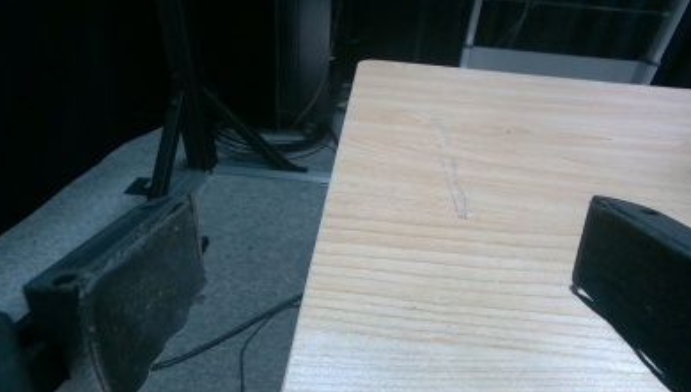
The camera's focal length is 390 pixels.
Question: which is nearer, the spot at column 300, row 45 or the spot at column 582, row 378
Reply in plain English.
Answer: The nearer one is the spot at column 582, row 378.

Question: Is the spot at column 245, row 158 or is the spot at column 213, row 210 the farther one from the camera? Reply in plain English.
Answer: I think the spot at column 245, row 158.

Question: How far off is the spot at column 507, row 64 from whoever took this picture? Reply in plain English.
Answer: Close to 150 centimeters.

